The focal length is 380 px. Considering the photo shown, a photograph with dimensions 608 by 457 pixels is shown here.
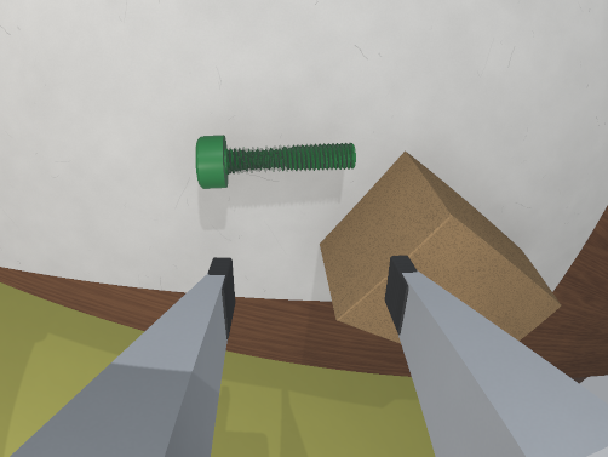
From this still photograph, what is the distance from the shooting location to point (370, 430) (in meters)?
0.68

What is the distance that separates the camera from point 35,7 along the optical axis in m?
0.15

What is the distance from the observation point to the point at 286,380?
0.70 m

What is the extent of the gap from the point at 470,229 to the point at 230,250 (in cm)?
16.4

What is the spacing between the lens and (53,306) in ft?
1.87

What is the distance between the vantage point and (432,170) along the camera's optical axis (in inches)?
9.74

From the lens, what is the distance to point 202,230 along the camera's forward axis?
0.26m

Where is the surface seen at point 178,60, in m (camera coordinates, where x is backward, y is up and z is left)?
(-0.184, 0.091, 0.068)

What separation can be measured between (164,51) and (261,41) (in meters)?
0.05

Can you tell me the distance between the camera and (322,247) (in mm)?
268

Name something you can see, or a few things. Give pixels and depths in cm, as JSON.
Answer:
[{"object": "bolt", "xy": [246, 160], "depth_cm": 20.6}, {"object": "box", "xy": [435, 251], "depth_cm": 19.3}]

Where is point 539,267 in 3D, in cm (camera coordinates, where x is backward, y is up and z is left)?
(-33.4, -4.3, -24.0)

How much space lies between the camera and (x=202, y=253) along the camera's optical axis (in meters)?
0.27
